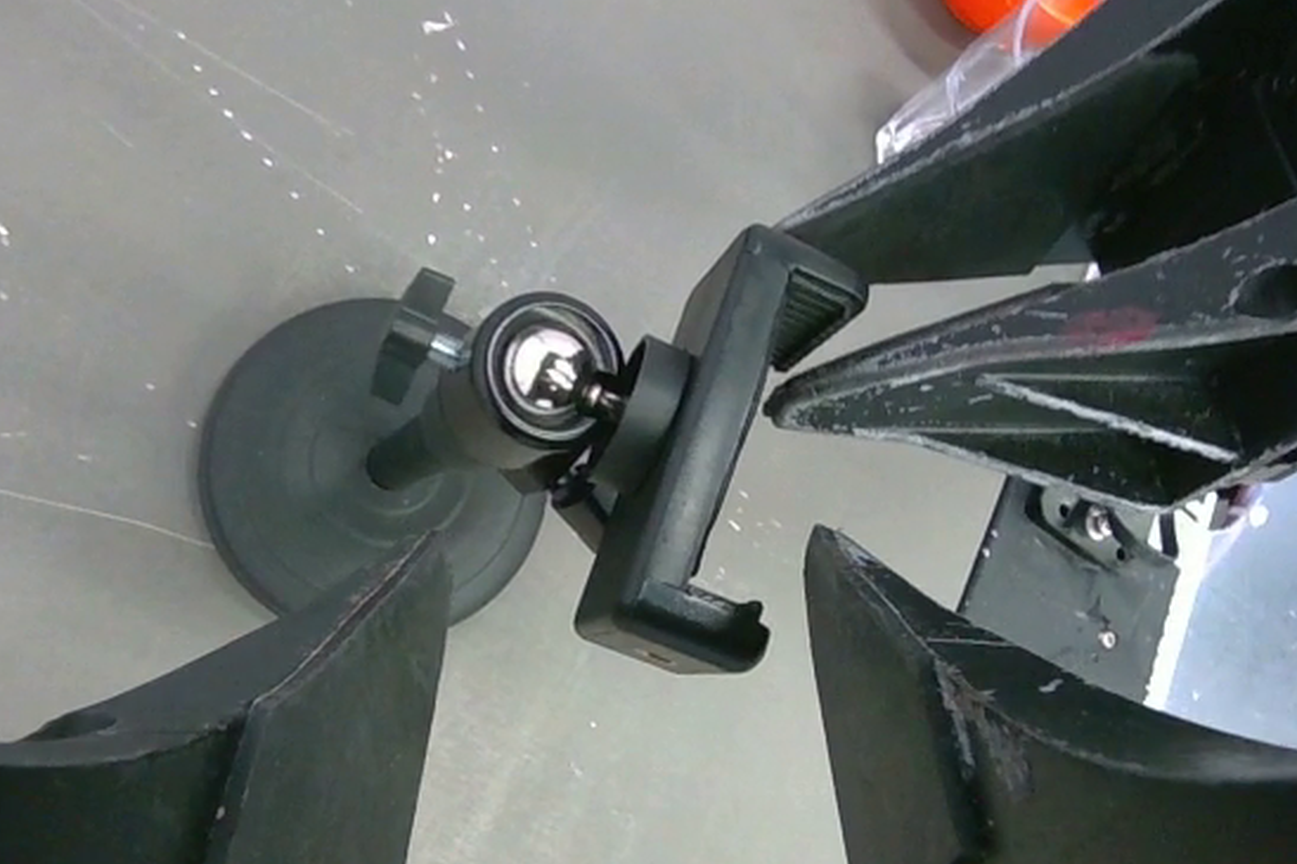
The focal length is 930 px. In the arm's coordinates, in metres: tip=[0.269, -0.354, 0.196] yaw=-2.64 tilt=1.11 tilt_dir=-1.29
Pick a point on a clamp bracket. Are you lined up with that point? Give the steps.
Clamp bracket: pixel (697, 460)
Where the gripper would land if lowered vertically: (623, 556)
Error right in the picture ≈ 0.005 m
Error up in the picture ≈ 0.013 m
Picture right, in the arm's axes = (cos(yaw), sin(yaw)) = (cos(-2.64), sin(-2.64)) = (-0.877, -0.481)
Picture up, in the arm's axes = (-sin(yaw), cos(yaw)) = (0.481, -0.877)
Move = error right * picture right + error up * picture up = 0.005 * (-0.877, -0.481) + 0.013 * (0.481, -0.877) = (0.002, -0.014) m
Target = tip + move = (0.269, -0.354) + (0.002, -0.014) = (0.271, -0.368) m
Length of the move = sqrt(0.002^2 + (-0.014)^2) = 0.014 m
Lined up (within 0.02 m)? 0.014 < 0.02, so yes
